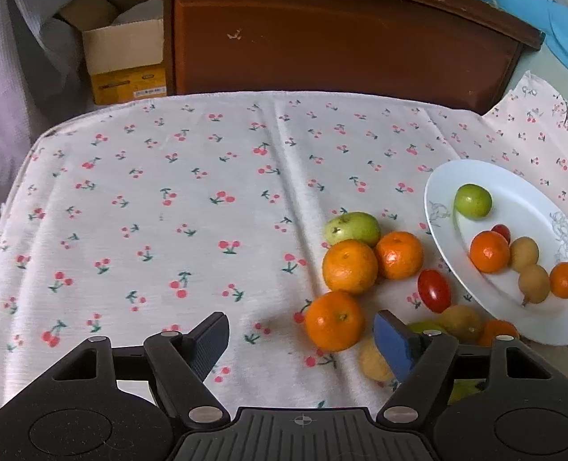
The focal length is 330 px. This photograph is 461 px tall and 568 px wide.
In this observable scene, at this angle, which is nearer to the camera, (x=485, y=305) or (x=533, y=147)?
(x=485, y=305)

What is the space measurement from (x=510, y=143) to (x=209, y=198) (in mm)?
394

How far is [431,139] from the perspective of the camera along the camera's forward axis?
0.34m

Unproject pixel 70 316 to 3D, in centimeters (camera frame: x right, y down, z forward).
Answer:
(-12.9, 5.1, 16.6)

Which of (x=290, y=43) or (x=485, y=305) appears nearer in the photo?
(x=485, y=305)

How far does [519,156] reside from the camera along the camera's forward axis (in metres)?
0.35

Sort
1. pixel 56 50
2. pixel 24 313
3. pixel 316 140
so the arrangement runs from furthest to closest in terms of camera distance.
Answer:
pixel 56 50 → pixel 316 140 → pixel 24 313

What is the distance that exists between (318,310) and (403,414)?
0.11 m

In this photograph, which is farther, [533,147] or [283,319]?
[533,147]

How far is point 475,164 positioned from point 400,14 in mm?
182

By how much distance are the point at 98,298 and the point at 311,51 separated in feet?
1.01

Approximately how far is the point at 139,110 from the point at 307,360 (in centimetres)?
28.3

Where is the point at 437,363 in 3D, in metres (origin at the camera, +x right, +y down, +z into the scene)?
(0.041, 0.036, 0.077)

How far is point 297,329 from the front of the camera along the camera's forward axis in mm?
182

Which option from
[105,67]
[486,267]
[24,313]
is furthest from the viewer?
[105,67]

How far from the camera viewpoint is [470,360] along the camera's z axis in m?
0.08

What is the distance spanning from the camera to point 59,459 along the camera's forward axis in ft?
0.13

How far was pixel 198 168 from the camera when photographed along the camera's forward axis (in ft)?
0.86

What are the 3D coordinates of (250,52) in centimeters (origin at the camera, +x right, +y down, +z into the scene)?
(-3.8, -18.6, 31.3)

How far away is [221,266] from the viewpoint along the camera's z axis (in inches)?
8.06

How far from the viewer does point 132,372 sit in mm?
85

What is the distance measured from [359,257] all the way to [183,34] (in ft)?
0.91

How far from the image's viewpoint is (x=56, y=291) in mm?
174
